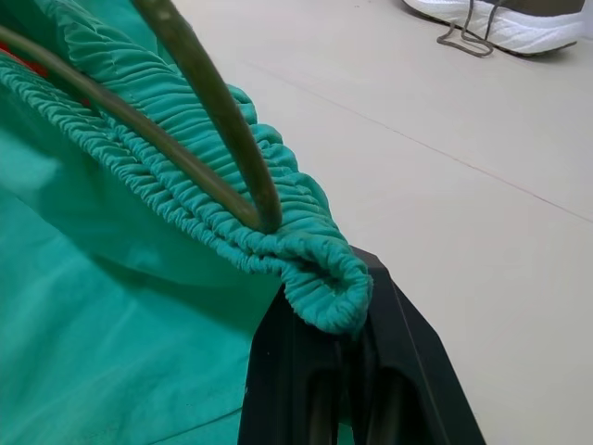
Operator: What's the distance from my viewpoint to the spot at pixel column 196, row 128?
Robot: Roughly 7.9 cm.
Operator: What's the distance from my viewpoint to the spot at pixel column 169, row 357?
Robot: Roughly 14.2 cm.
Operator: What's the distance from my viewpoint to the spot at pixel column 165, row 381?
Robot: Roughly 13.7 cm.
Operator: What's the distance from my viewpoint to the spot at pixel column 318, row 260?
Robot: Roughly 6.5 cm.
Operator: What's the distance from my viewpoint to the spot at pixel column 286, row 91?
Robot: Roughly 33.2 cm.
